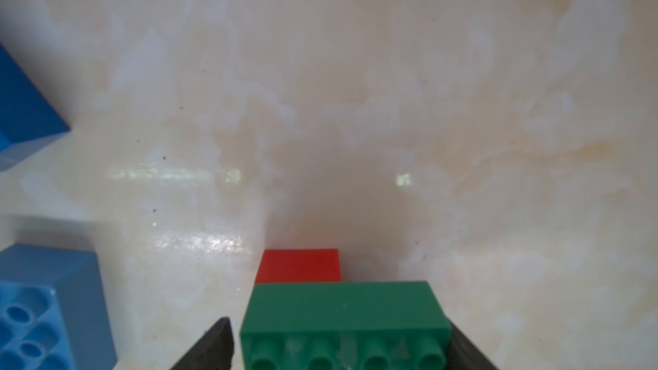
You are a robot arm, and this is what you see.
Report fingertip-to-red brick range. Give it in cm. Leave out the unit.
2.8
